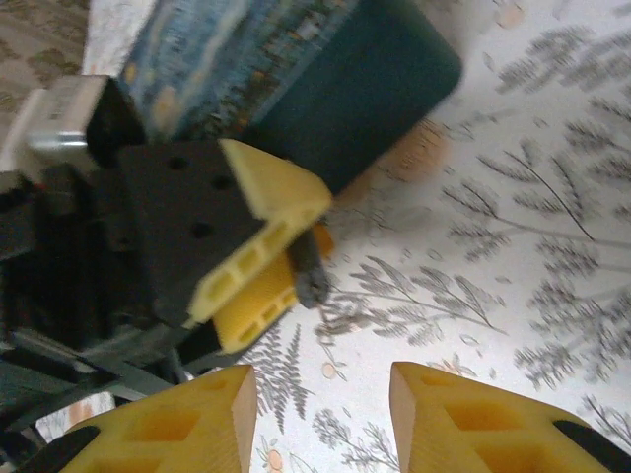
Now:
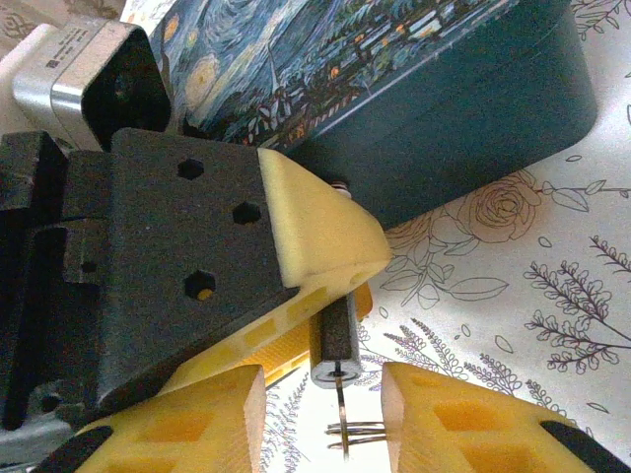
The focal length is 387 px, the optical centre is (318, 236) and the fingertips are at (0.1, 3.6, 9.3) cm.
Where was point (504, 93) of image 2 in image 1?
[375, 64]
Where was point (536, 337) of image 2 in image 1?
[454, 242]
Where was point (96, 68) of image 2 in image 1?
[87, 113]
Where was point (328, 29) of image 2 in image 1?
[249, 46]
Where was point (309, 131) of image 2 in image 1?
[252, 121]
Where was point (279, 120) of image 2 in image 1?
[229, 119]
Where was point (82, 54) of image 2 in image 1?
[74, 105]
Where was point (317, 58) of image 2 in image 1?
[246, 68]
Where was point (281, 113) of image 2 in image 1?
[229, 114]
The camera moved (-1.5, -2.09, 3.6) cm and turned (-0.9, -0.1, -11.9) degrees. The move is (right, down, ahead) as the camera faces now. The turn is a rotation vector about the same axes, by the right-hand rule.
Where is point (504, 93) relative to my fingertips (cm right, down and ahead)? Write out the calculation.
In image 1: (375, 64)
Lens distortion: small
With the camera's turn undone = (375, 64) rotated by (0.9, 0.1, 11.9) degrees = (411, 72)
Disparity in x = 411 - 504 = -93 px
Pixels from centre = 411 - 318 = 93 px
Depth = (focal length * move right - pixels from centre * move ahead) / disparity = (387 * (-1.5) - 93 * 3.6) / (-93) = (-580.5 - 334.8) / (-93) = -915.3 / (-93) = 9.8 cm
Right of the camera = (x - centre x) * depth / focal length = (504 - 318) * 9.8 / 387 = 4.7 cm
Down from the camera = (y - centre y) * depth / focal length = (93 - 236) * 9.8 / 387 = -3.6 cm
Offset = (right, down, depth) - fingertips = (4.7, -3.6, 9.8) - (0.1, 3.6, 9.3) = (4.6, -7.2, 0.5) cm
Would closing now pinch that exact spot? no
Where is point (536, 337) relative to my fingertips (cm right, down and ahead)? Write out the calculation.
In image 1: (454, 242)
Lens distortion: small
With the camera's turn undone = (454, 242) rotated by (0.9, 0.1, 11.9) degrees = (451, 264)
Disparity in x = 451 - 536 = -85 px
Pixels from centre = 451 - 318 = 133 px
Depth = (focal length * move right - pixels from centre * move ahead) / disparity = (387 * (-1.5) - 133 * 3.6) / (-85) = (-580.5 - 478.8) / (-85) = -1059.3 / (-85) = 12.5 cm
Right of the camera ≈ 7.2 cm
Down from the camera ≈ 3.3 cm
Offset = (right, down, depth) - fingertips = (7.2, 3.3, 12.5) - (0.1, 3.6, 9.3) = (7.1, -0.3, 3.2) cm
Would closing now pinch that exact spot? no
